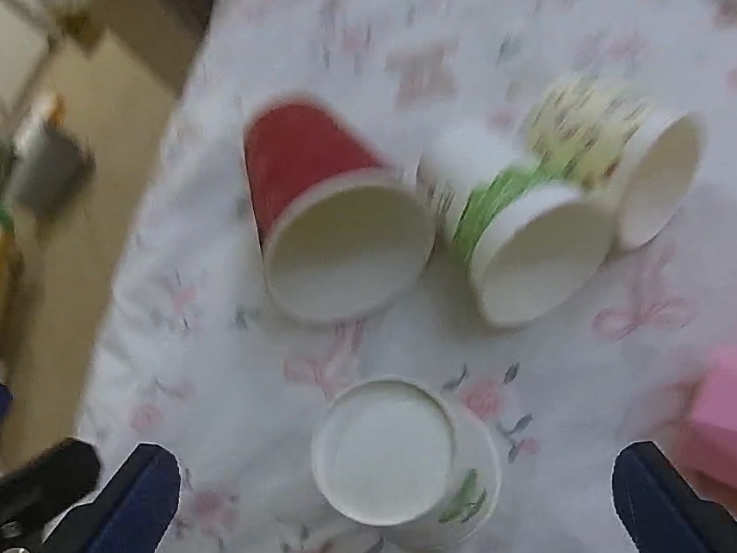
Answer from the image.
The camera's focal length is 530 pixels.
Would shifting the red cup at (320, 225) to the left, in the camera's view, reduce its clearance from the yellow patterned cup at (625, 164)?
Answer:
No
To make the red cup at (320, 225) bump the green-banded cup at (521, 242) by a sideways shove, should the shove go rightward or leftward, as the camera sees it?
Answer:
Rightward
